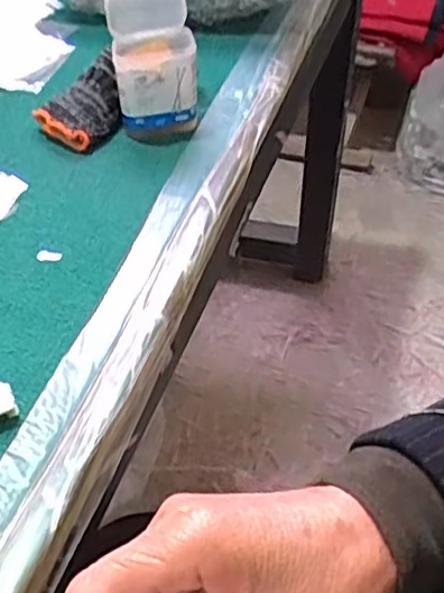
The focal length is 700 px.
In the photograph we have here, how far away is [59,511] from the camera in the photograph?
34.6 centimetres

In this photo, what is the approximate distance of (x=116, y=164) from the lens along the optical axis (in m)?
0.586

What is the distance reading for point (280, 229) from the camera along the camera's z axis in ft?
4.369

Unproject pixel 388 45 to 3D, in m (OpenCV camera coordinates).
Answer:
(0.323, -0.490, 1.493)

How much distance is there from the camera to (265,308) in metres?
1.301

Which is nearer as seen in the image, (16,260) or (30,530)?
(30,530)

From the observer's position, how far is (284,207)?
5.459 ft

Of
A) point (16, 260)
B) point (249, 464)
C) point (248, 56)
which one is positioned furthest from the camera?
point (249, 464)

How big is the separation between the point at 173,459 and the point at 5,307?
2.121ft

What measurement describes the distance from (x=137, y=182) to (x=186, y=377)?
0.648m

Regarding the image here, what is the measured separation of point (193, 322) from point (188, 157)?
154mm

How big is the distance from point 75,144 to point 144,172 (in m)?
0.068

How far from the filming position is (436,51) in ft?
4.986

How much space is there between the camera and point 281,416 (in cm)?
111.4

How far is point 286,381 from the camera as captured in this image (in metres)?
1.177

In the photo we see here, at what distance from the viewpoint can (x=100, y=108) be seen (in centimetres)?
60.4

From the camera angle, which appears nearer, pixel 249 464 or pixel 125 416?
pixel 125 416

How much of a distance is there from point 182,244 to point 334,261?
0.928 metres

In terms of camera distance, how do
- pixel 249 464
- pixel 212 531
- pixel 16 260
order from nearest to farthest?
pixel 212 531, pixel 16 260, pixel 249 464

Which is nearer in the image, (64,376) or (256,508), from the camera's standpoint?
(256,508)

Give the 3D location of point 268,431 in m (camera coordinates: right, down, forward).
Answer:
(0.072, 0.213, 1.093)

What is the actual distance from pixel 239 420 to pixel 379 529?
2.867 feet

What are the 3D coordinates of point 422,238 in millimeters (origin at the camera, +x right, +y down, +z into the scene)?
(397, -111, 1477)
